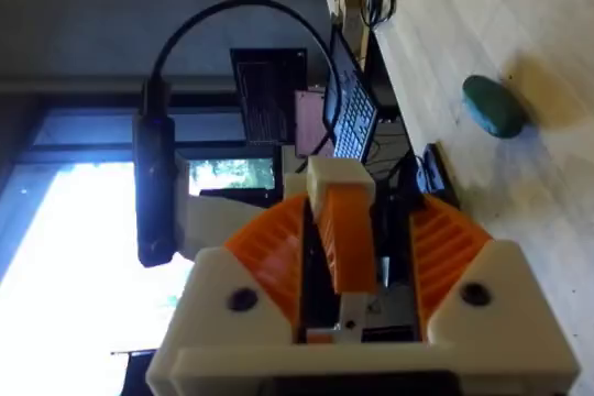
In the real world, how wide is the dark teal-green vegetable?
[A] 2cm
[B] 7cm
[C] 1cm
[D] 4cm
D
